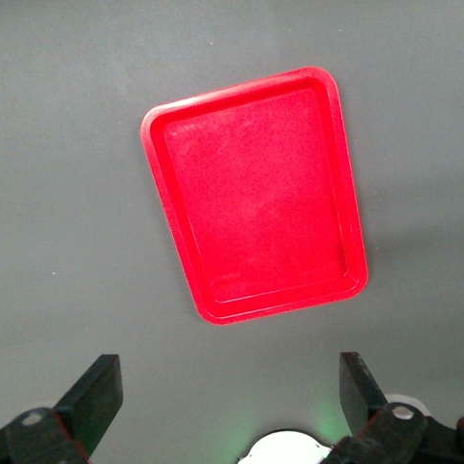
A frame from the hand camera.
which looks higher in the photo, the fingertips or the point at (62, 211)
The point at (62, 211).
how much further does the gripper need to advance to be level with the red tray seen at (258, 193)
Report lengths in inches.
15.5 in.
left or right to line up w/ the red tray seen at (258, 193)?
Right.
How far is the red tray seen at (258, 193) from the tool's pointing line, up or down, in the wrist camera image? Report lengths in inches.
3.5 in up.
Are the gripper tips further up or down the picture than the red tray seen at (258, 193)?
Down.
